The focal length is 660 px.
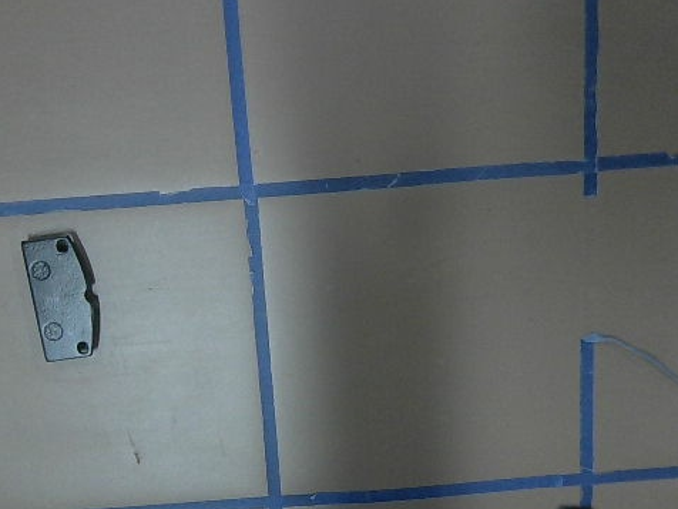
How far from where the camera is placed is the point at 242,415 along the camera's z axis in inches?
19.28

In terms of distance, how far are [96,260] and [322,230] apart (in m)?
0.164

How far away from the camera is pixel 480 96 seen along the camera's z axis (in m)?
0.470

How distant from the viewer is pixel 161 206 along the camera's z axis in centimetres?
46.5

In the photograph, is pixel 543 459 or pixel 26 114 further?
pixel 543 459

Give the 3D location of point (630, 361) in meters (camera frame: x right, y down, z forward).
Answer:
(0.217, 0.080, 0.503)

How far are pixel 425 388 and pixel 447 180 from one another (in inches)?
6.08

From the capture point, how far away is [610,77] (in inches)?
18.65

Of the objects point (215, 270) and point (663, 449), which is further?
point (663, 449)

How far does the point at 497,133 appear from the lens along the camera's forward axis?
1.555 feet

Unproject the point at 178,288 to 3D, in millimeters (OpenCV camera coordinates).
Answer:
(-116, 25, 474)

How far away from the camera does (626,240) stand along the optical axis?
0.491 m

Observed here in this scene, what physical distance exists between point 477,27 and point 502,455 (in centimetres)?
31.2

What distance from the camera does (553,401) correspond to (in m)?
0.504

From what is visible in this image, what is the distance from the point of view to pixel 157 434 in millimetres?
487

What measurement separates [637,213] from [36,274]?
43.0cm

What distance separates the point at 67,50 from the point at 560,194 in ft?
1.171

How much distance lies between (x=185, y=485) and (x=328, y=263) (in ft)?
0.669

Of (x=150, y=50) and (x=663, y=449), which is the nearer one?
(x=150, y=50)

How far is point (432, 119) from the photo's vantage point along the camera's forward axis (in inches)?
18.49

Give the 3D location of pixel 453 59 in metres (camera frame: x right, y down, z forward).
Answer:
(0.078, -0.133, 0.465)
